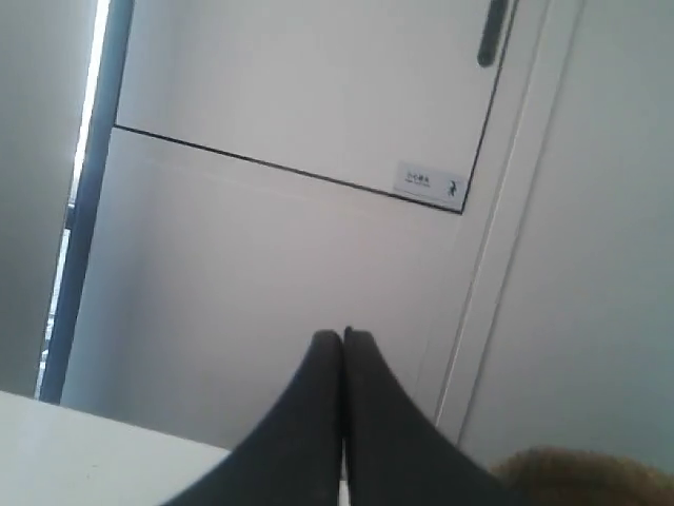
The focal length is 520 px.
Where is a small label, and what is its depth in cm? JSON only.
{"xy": [428, 182], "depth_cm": 114.3}
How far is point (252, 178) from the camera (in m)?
1.18
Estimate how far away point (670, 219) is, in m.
1.08
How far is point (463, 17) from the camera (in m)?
1.12
